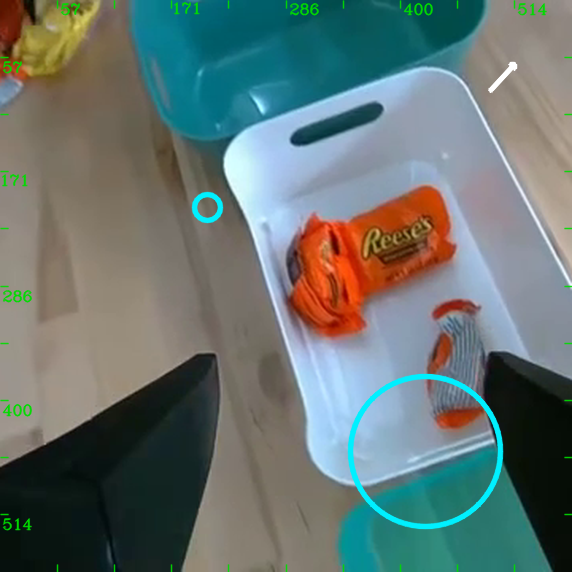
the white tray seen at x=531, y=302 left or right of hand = right
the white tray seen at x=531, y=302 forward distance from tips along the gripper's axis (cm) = 16.2
